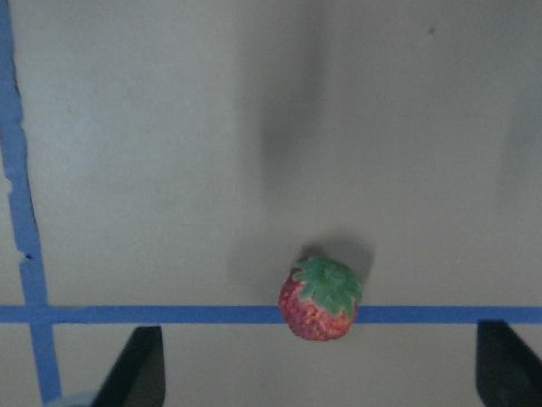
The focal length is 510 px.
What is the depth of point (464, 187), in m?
0.204
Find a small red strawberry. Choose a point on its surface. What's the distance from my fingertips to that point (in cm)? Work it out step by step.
Where the fingertips would meet: at (316, 335), depth ~ 16.0 cm
Small red strawberry: at (321, 293), depth ~ 20.1 cm
Forward = object depth - fingertip depth = 20.1 - 16.0 = 4.1 cm
Right of the fingertips ~ 0.5 cm
Down from the fingertips ~ -0.2 cm
Total distance = sqrt(forward**2 + right**2 + down**2) = sqrt(4.1**2 + 0.5**2 + (-0.2)**2) = 4.1 cm
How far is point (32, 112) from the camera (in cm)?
18.1
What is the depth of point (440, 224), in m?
0.210
